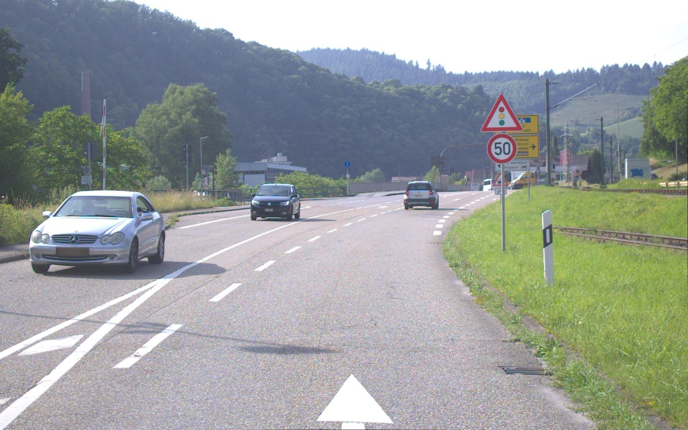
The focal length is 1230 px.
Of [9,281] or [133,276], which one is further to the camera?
[133,276]

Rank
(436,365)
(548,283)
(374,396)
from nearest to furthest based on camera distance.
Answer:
(374,396)
(436,365)
(548,283)

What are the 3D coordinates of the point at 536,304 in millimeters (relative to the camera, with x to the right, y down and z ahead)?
(2189, 1051, 13816)

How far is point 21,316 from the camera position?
13.0 m

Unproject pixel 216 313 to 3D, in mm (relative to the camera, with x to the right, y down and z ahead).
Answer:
(-1375, 1122, 13542)

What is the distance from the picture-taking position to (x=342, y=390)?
28.9ft

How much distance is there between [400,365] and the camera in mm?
10076

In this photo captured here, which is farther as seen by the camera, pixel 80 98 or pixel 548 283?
pixel 80 98

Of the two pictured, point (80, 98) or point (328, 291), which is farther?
point (80, 98)

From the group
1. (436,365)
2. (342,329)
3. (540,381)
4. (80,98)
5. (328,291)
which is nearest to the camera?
(540,381)

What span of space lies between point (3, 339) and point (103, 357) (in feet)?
4.89

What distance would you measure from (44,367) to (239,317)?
387 centimetres

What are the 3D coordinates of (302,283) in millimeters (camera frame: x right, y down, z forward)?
(-572, 1050, 17869)

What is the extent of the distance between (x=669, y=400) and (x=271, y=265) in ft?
46.5

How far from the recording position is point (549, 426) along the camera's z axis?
7.63 metres

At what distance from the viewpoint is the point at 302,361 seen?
1008cm

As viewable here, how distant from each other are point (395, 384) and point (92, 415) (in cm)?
245

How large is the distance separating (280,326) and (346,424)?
4.89m

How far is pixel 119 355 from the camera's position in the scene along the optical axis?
402 inches

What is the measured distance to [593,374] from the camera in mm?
9155

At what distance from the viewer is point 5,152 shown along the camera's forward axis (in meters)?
60.0

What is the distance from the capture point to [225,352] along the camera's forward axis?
1057 centimetres

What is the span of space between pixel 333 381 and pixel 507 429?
6.23 feet
